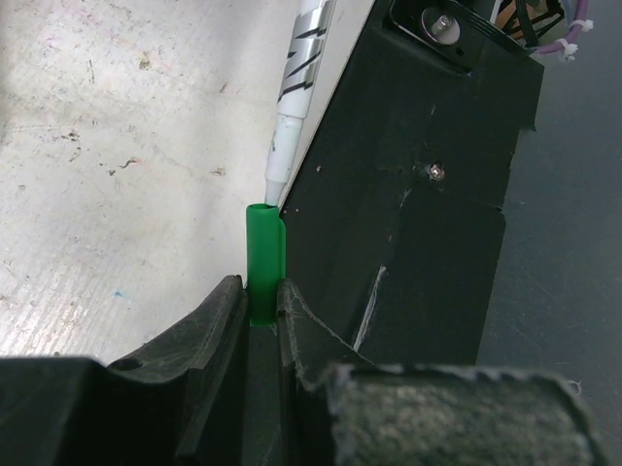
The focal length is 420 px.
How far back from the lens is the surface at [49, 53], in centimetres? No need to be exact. 20 cm
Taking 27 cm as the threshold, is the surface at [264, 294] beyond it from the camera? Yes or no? no
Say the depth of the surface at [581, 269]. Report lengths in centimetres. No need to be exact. 29 cm
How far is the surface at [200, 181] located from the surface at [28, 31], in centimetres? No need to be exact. 11 cm
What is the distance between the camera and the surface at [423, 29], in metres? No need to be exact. 0.28 m
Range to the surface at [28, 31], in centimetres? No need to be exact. 20 cm
